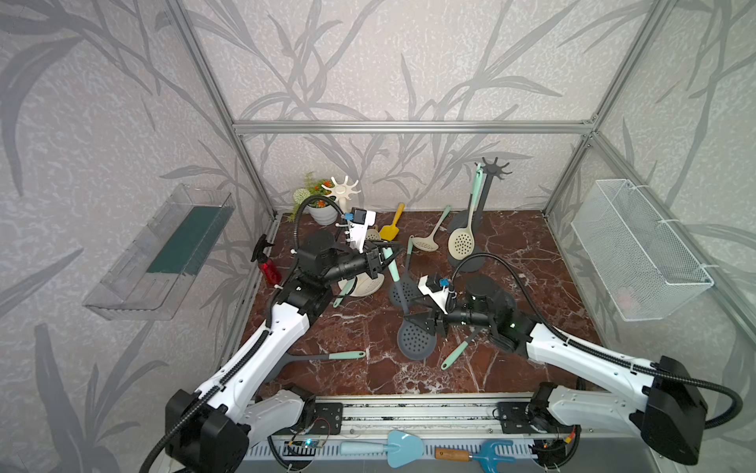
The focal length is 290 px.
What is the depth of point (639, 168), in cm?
81.6
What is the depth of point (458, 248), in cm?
96.5
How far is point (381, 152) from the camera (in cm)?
105.8
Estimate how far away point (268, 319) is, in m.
0.497
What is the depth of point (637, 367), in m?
0.443
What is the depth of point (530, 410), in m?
0.686
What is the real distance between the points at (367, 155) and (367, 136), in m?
0.080
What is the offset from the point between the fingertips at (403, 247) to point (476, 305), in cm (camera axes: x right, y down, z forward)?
14.6, 11.5, -7.6
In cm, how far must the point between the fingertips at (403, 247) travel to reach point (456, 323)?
20.5
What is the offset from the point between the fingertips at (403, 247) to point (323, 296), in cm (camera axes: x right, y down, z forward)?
-15.4, 8.9, -11.4
